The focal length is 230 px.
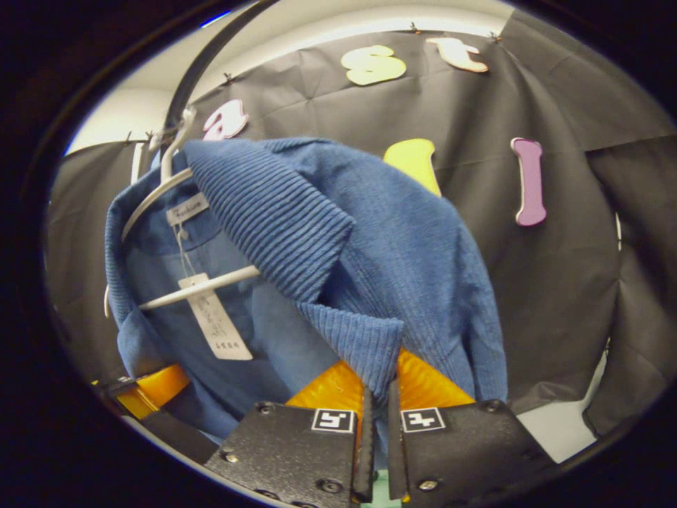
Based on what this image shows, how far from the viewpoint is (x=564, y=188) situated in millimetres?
405

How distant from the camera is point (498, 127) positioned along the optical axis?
43.6 cm

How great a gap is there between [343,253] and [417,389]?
83 millimetres

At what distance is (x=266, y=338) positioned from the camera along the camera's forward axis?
0.156 meters

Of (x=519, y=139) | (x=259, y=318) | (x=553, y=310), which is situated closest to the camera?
(x=259, y=318)

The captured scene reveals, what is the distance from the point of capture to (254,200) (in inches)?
4.06

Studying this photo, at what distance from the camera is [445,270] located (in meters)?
0.118

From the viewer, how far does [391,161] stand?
52.0cm

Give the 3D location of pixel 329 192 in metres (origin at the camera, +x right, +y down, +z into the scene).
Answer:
(-0.006, -0.039, 0.123)

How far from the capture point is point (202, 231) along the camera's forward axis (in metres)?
0.162

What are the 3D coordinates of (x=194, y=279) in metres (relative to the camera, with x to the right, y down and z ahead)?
(-0.119, 0.021, 0.157)

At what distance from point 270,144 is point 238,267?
0.097 meters

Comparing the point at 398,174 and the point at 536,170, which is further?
the point at 536,170

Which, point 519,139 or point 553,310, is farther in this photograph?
point 553,310

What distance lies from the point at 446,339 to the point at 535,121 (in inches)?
32.80

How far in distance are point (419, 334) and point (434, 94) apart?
72.6 cm

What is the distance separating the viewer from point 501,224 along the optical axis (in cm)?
48.9

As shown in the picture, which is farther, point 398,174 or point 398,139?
point 398,139

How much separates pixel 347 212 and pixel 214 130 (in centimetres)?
85.3

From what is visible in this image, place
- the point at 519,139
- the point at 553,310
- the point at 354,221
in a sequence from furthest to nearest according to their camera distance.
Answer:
the point at 553,310
the point at 519,139
the point at 354,221

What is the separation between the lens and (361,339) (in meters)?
0.097

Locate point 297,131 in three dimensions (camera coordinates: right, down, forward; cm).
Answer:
(-13.6, -40.4, 57.2)

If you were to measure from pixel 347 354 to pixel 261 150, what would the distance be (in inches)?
5.22
